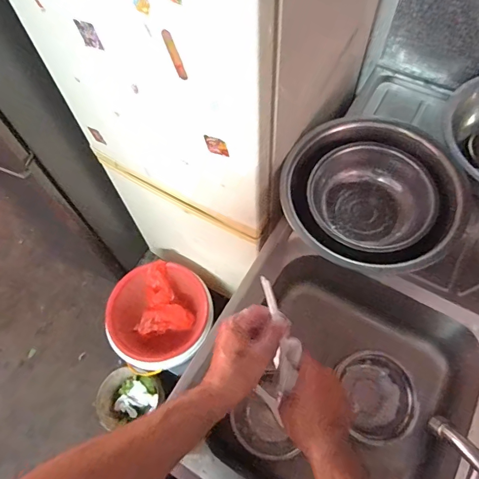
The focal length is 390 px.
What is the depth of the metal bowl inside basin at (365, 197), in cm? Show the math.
Edges: (306, 196), (439, 196)
Physical size ≈ 26.6 cm
Size in pixels = 439 - 306 = 133 px
Depth = focal length * physical size / size in pixels = 390 * 26.6 / 133 = 78.0 cm
